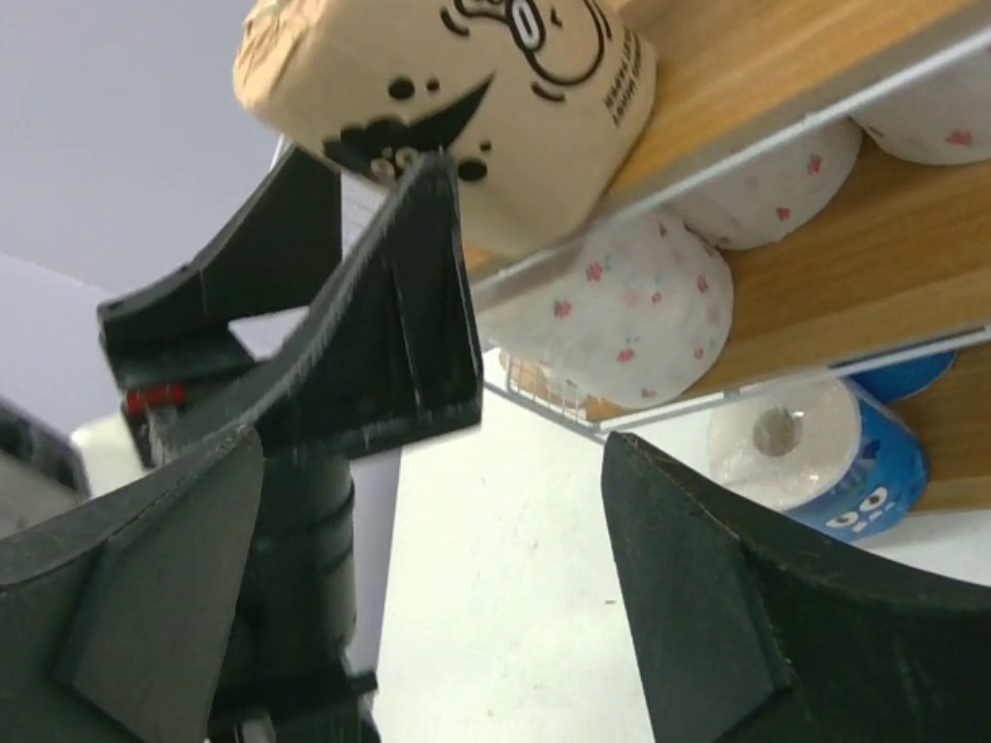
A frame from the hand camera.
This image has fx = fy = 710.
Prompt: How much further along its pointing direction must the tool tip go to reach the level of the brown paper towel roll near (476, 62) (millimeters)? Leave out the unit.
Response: 115

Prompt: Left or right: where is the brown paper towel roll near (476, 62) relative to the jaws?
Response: right

